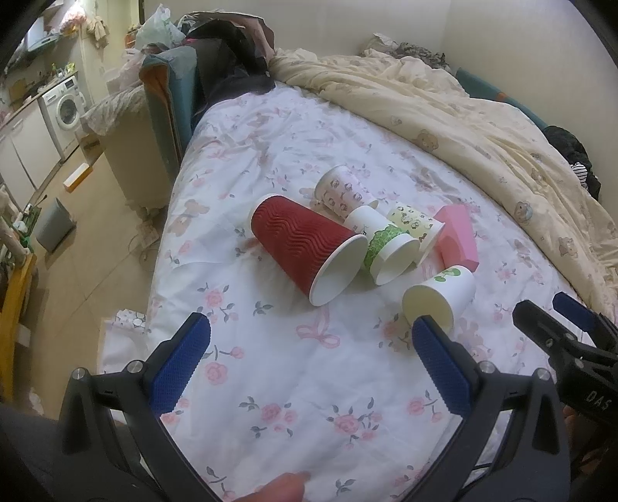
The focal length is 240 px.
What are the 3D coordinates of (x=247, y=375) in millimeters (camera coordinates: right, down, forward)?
(-58, 119, 193)

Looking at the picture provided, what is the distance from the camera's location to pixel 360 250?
0.253 meters

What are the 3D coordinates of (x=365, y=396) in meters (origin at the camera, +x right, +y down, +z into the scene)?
(0.055, 0.148, 0.200)

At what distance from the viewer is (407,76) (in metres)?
0.863

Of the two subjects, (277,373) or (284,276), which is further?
(284,276)

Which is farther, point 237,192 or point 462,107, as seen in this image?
point 462,107

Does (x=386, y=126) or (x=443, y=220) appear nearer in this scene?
(x=443, y=220)

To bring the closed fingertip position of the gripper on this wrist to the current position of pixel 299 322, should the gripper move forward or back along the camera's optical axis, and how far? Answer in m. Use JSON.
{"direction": "forward", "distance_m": 0.111}

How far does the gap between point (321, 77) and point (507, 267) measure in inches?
28.79

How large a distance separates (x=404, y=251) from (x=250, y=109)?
0.512 m

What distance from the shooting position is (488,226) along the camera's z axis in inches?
14.41

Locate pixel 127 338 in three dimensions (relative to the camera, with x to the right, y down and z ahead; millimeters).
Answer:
(-489, 243, 460)

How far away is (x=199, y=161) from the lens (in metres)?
0.368

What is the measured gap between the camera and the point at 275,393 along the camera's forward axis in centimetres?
18.9

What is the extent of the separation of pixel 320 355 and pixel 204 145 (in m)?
0.424

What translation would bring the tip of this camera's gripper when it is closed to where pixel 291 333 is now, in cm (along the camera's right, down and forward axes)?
(-2.0, 5.3, 10.1)

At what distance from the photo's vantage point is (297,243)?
0.227 metres

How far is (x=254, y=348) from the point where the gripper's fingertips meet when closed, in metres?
0.117

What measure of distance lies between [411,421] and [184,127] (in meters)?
0.622

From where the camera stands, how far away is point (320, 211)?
1.151ft

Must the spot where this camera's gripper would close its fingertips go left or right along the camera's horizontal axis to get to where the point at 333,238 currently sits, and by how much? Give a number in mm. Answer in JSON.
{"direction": "right", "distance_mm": 21}

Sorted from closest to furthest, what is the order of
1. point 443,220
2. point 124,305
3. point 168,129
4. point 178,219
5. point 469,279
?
point 469,279
point 178,219
point 443,220
point 168,129
point 124,305

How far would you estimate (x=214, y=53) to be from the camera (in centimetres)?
51.7

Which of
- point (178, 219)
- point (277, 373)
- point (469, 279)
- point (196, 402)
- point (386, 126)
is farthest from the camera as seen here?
point (386, 126)

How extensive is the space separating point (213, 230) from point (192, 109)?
0.366 m

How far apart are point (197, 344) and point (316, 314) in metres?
0.171

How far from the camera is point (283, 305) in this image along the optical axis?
25.1cm
